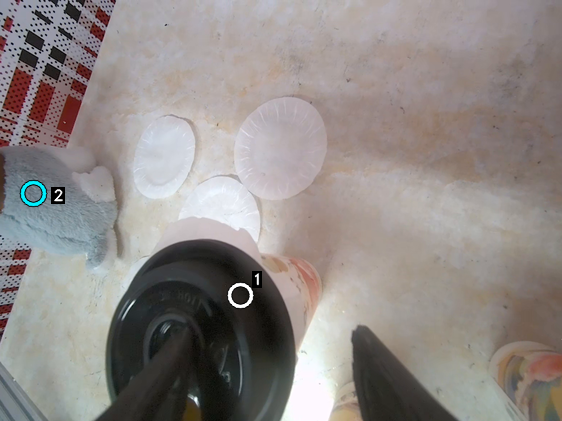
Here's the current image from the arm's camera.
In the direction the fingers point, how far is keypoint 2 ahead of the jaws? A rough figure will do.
Roughly 208 millimeters.
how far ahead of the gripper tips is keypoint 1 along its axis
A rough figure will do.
Roughly 5 millimeters.
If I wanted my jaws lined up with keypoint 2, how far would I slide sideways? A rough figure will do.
Left: 291 millimeters.
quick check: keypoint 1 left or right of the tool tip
Left.
